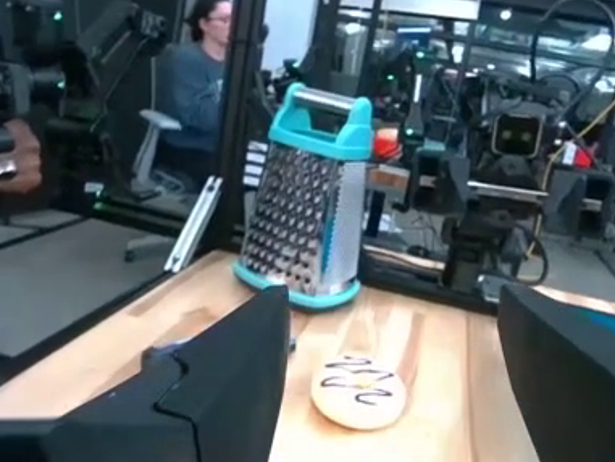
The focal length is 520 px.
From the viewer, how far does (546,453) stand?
0.084 meters

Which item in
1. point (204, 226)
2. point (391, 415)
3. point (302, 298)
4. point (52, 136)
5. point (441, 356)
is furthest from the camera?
point (52, 136)

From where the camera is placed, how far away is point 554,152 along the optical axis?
0.486 m

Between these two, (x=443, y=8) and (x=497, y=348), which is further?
(x=443, y=8)

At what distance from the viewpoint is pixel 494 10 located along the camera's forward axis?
359.7cm

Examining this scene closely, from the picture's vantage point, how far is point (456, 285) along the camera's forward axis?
71.5cm

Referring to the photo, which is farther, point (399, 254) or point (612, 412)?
point (399, 254)

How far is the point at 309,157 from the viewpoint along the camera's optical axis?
60.7 cm

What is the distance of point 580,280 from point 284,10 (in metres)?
2.742

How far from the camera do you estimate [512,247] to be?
68.9 cm

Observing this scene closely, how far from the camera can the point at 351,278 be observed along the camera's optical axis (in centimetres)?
65.4

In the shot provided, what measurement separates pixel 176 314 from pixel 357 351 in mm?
199

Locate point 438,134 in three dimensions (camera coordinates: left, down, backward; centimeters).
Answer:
(-48.6, -35.5, -190.5)

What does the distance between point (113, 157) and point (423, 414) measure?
59.9 centimetres

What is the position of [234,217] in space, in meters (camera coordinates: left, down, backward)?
(0.104, -0.020, -0.778)

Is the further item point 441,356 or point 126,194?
point 126,194

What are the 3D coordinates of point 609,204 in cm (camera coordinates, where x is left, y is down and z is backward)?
(-27.7, -2.4, -45.6)

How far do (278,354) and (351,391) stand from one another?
1.193ft

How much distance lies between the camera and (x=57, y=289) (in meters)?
2.463

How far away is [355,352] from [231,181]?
1.071 feet

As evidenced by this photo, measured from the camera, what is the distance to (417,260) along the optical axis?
0.808 metres

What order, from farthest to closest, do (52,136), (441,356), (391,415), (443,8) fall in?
(443,8) → (52,136) → (441,356) → (391,415)

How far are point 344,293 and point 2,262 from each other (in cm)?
251.8
